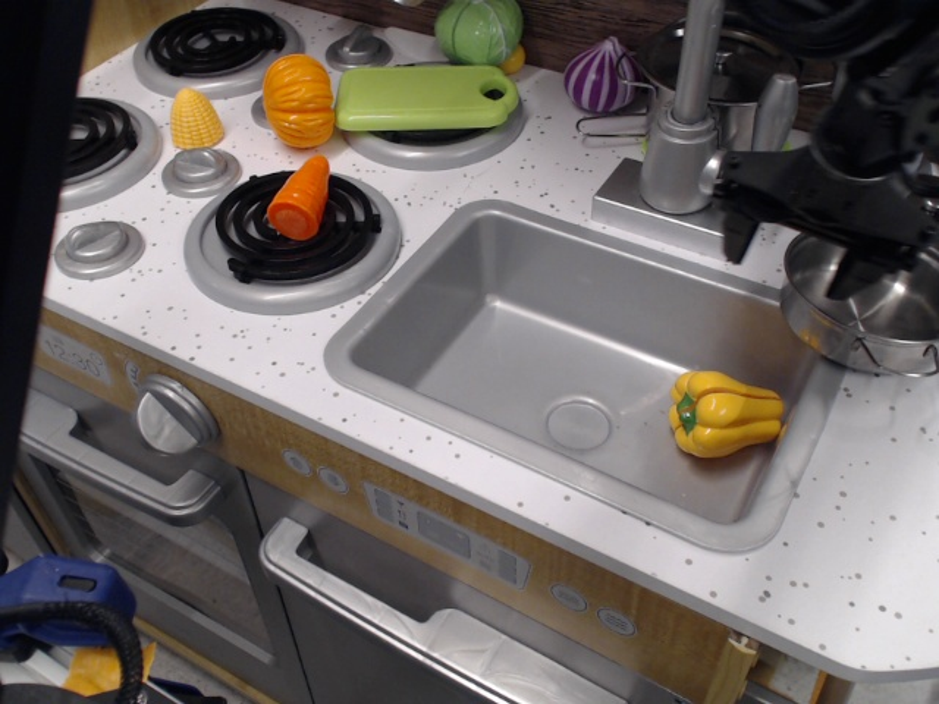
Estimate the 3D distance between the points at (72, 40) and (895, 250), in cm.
39.0
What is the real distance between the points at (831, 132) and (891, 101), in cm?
3.6
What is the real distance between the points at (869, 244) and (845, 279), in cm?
2.4
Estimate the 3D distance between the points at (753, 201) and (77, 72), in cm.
36.3
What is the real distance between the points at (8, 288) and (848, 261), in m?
0.415
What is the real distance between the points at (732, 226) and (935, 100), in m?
0.138
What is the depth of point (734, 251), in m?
0.471
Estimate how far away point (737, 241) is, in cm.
46.0
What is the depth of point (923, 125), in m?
0.334
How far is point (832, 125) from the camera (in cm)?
37.5
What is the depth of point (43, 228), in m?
0.142
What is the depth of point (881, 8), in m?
0.248
